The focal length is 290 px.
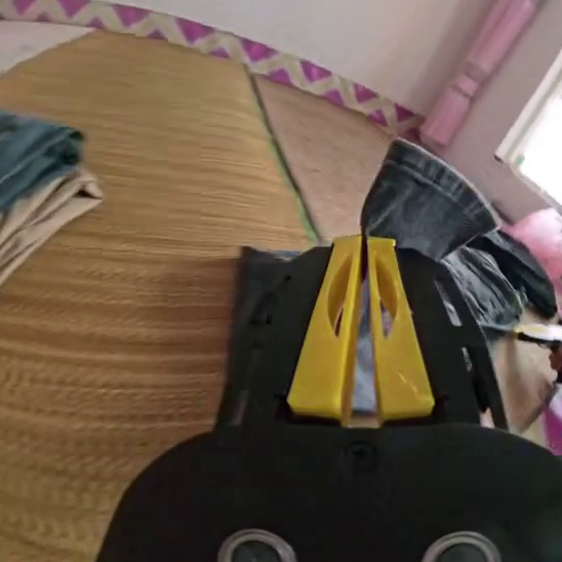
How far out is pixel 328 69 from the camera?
2.108 meters

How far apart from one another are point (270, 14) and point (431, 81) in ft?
6.030

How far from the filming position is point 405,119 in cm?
260.8

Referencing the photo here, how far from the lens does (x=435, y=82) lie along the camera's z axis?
2282 millimetres

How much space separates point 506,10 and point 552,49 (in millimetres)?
633

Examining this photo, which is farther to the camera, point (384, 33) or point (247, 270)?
point (384, 33)

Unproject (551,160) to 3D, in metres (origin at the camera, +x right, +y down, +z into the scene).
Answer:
(2.348, -1.027, 1.619)

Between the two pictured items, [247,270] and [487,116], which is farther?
[487,116]

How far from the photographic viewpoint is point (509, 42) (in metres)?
1.515

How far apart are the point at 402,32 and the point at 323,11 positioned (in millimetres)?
832

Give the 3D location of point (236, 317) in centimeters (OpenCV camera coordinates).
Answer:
(-7.2, 5.7, 46.6)

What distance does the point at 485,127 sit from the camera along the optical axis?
2.019m

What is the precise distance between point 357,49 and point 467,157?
1527 millimetres

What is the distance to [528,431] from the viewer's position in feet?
1.526

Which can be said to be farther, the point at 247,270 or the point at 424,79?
the point at 424,79

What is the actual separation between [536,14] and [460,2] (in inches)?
32.89

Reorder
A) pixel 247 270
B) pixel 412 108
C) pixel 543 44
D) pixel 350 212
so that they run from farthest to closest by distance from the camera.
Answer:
pixel 412 108 → pixel 543 44 → pixel 350 212 → pixel 247 270

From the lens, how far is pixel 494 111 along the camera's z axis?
74.77 inches

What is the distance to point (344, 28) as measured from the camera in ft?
5.989

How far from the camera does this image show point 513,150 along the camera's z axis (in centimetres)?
186.8

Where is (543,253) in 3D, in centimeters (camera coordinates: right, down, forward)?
(142.4, -10.1, 114.0)

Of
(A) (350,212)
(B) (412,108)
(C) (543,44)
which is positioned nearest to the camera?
(A) (350,212)

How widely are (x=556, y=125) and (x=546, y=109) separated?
192 mm
